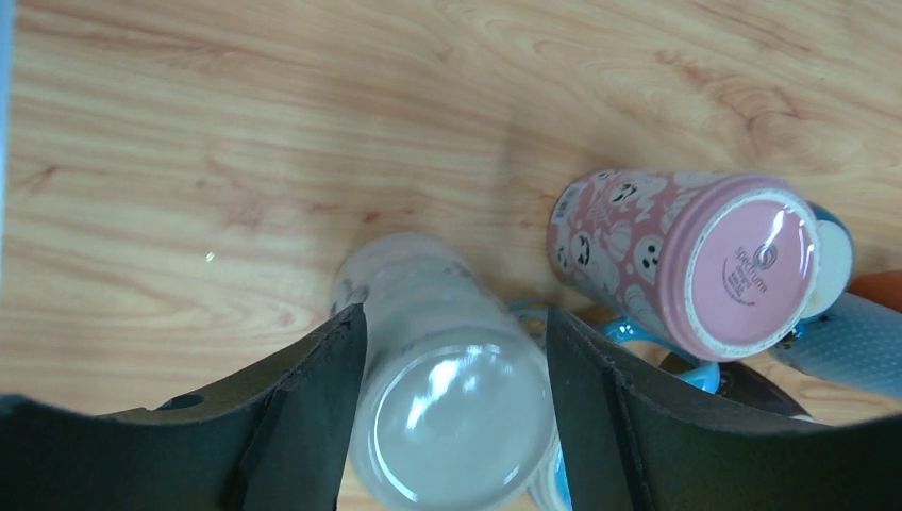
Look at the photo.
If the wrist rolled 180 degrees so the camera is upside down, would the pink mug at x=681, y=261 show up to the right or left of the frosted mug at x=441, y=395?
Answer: left
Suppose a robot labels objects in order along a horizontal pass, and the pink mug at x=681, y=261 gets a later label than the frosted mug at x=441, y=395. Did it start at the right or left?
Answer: left
